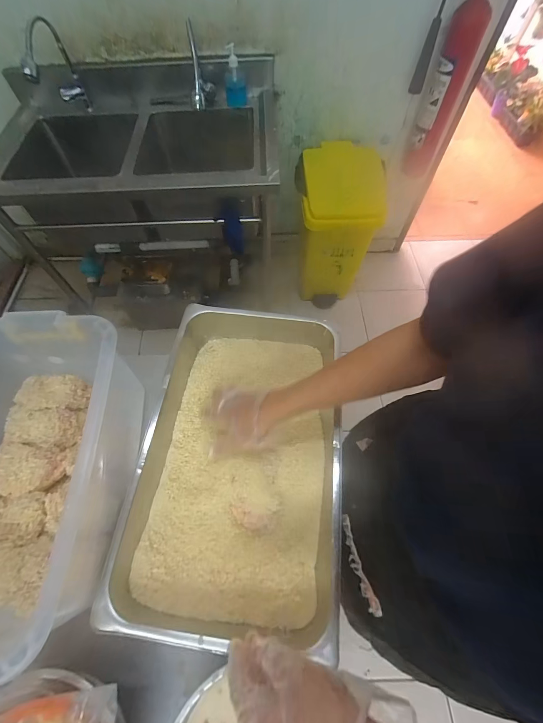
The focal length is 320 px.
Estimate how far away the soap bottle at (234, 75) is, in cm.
112.8
